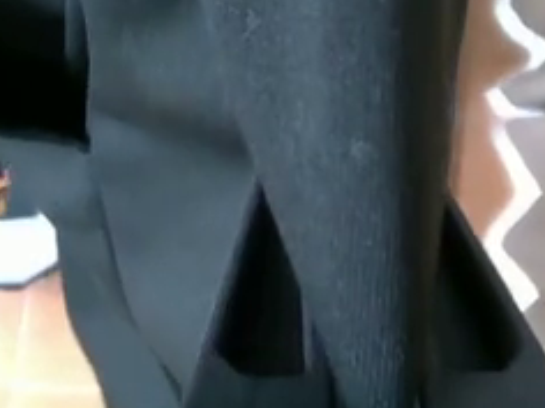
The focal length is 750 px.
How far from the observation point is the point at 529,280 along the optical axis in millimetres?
1318

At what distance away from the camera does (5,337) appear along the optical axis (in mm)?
1192

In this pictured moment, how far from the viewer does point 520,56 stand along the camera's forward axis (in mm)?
1275

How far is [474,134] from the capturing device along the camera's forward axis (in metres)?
1.298

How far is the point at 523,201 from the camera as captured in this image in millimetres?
1305

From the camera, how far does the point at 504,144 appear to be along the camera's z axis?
129.4 centimetres

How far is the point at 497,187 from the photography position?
1.296 m

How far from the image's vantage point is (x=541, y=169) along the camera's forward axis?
1299 millimetres
